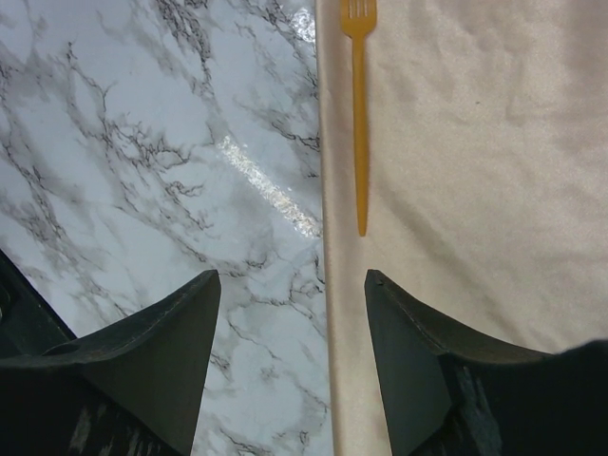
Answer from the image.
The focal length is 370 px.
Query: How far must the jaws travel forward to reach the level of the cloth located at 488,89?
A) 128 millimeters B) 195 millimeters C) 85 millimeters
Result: A
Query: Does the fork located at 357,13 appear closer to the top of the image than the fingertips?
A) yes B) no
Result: A
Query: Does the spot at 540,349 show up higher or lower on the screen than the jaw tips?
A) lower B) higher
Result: A
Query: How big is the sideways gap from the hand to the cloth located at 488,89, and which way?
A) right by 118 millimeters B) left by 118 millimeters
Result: A
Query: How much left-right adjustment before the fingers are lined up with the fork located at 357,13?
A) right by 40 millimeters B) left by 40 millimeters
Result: A
